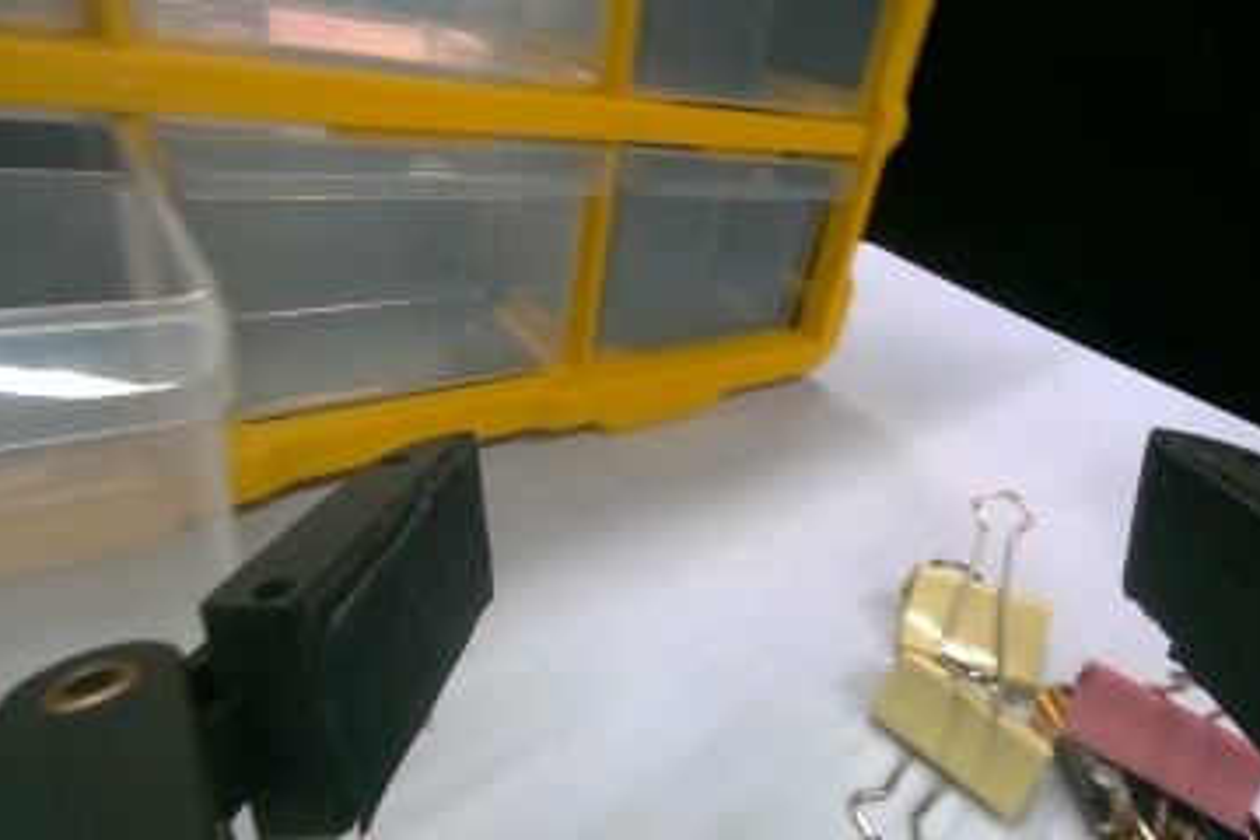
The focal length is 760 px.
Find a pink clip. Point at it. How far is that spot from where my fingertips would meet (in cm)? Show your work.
Where the fingertips would meet: pixel (796, 470), depth ~ 11.4 cm
Pink clip: pixel (1132, 726), depth ~ 18.1 cm
Forward = object depth - fingertip depth = 18.1 - 11.4 = 6.7 cm
Right of the fingertips ~ 8.6 cm
Down from the fingertips ~ 6.6 cm
Total distance = sqrt(forward**2 + right**2 + down**2) = sqrt(6.7**2 + 8.6**2 + 6.6**2) = 12.7 cm
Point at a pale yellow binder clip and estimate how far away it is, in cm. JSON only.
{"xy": [960, 708], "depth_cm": 18.6}
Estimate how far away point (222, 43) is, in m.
0.17
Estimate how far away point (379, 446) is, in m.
0.23
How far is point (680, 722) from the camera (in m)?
0.19
